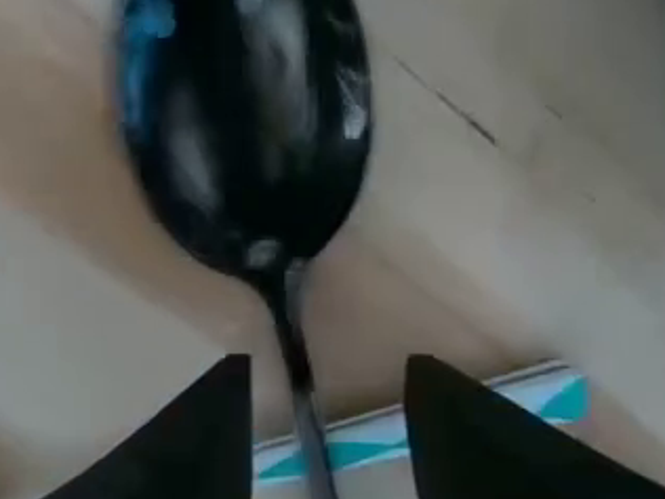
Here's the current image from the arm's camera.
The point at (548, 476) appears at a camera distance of 0.068 m.
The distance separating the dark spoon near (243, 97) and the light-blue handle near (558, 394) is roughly 0.090 m.
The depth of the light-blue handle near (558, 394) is 0.146 m.
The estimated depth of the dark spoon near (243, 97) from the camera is 0.113 m.
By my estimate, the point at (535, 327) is 0.146 m from the camera.
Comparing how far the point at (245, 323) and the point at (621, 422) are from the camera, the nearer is the point at (245, 323).
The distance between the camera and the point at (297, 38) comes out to 0.112 m.
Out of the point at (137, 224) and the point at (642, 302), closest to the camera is the point at (137, 224).
